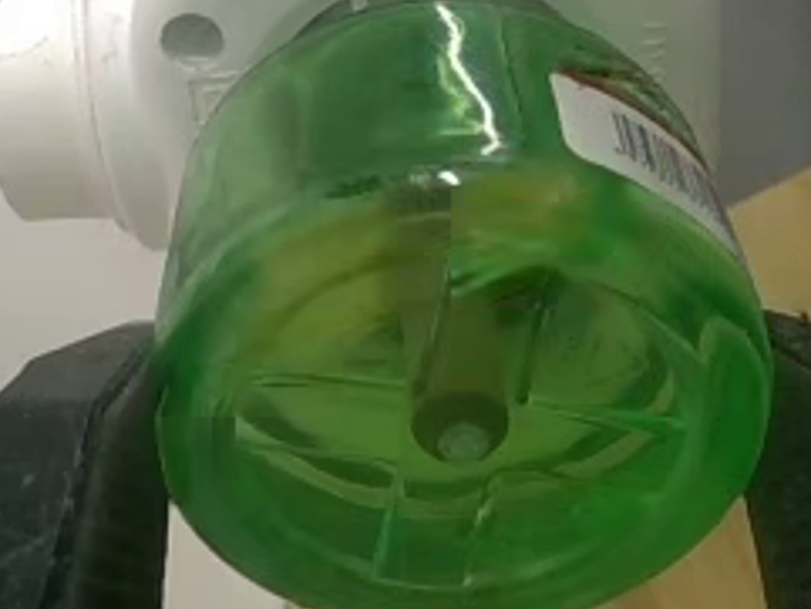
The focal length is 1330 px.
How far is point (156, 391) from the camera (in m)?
0.09
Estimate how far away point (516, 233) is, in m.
0.08
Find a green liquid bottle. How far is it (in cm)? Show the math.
Location: (466, 348)
Edge pixels: (159, 314), (762, 314)
Span in pixels = 762 - 159 = 603 px
Actual span ≈ 3.8 cm
Distance from the camera = focal length × actual span / span in pixels = 1330 × 3.8 / 603 = 8.4 cm
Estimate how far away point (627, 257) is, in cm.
8.0
